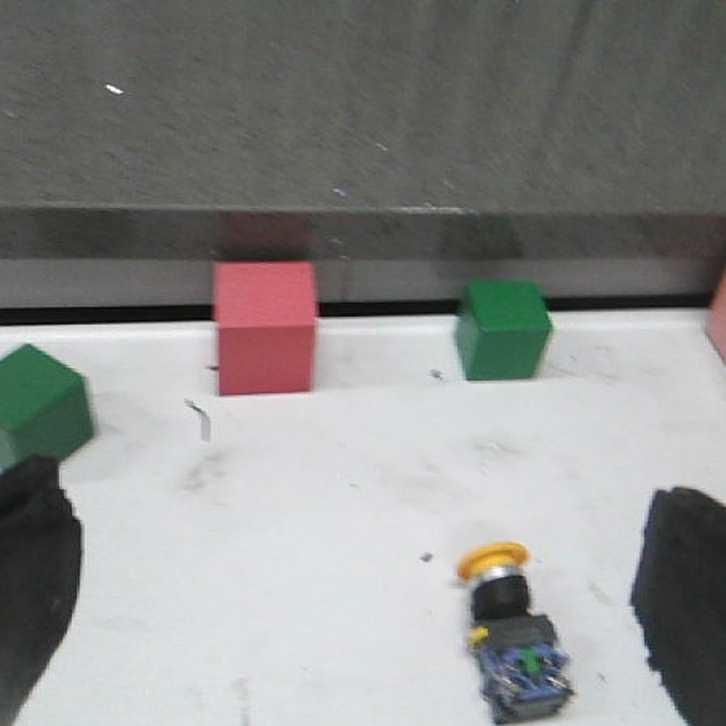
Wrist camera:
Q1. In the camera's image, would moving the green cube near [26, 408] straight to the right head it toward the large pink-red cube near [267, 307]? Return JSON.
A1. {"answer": "yes"}

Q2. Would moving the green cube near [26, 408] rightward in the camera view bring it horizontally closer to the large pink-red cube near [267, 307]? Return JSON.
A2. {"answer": "yes"}

